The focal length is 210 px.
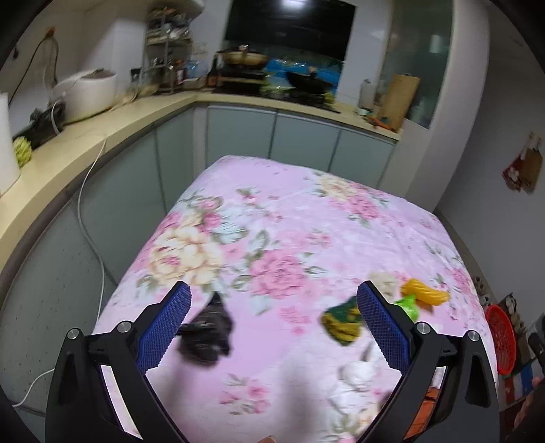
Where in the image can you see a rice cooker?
(87, 94)

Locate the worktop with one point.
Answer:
[85, 136]

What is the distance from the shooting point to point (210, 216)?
32.5cm

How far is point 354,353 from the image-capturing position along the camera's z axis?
0.198 m

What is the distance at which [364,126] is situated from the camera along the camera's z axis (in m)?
1.001

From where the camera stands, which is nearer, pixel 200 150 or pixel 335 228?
pixel 335 228

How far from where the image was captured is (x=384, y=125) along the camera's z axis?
1050 mm

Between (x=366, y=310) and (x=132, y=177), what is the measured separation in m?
0.654

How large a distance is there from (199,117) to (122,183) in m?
0.687

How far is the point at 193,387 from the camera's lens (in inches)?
5.74

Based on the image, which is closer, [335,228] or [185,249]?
[185,249]

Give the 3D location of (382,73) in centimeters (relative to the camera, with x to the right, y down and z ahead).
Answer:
(85.5, -118.7, 113.9)

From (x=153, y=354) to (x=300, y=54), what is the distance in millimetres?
1707

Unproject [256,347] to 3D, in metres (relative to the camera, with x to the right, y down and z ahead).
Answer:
(-0.016, 0.127, 0.194)

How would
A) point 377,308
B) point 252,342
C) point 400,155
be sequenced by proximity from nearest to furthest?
1. point 377,308
2. point 252,342
3. point 400,155

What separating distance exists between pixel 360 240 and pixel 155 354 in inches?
13.97

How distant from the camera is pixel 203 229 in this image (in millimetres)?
305

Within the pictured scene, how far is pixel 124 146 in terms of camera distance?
0.429 meters

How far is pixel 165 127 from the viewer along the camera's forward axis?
0.660m
